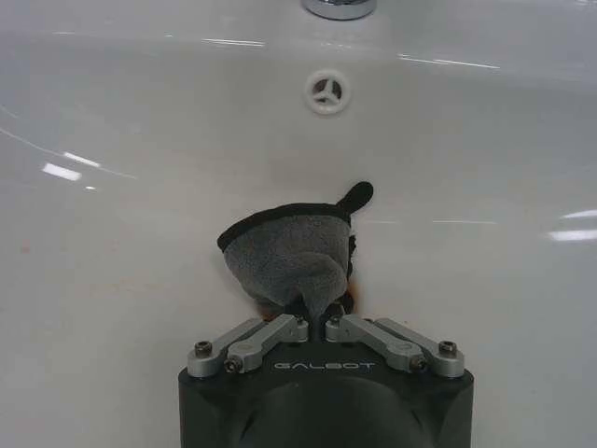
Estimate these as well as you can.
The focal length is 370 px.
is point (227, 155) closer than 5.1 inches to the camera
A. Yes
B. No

B

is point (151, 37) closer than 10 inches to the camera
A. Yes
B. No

A

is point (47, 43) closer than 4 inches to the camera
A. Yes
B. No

B

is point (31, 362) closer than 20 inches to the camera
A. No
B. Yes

B

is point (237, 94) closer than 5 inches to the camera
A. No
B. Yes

A

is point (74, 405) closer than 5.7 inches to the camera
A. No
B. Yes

A

